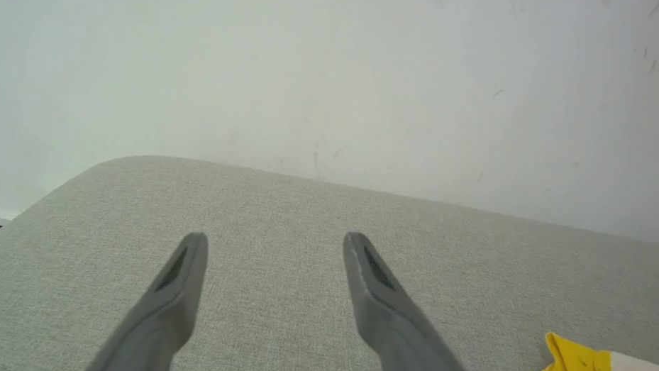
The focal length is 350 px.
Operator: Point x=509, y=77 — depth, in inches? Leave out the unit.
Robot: 20.1
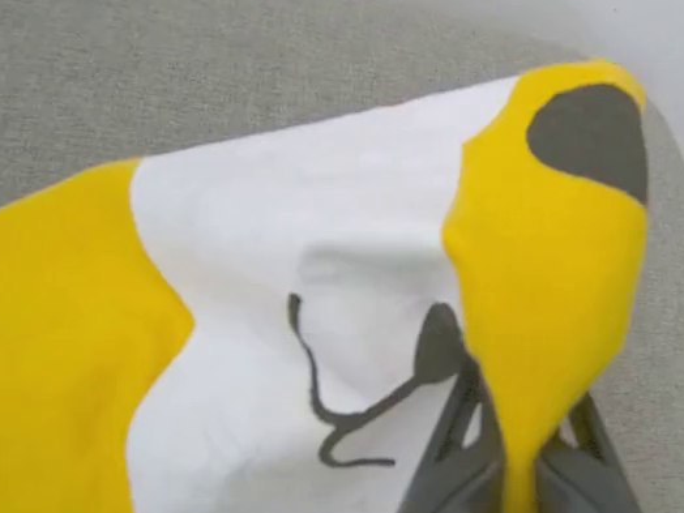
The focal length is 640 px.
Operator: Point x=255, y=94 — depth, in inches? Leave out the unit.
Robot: 11.4
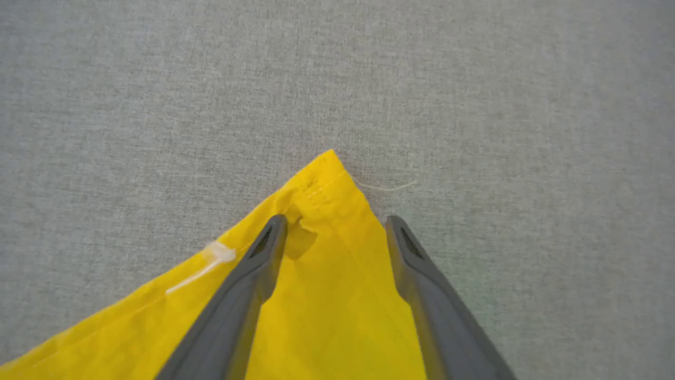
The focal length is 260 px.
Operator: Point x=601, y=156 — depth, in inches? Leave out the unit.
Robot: 5.1
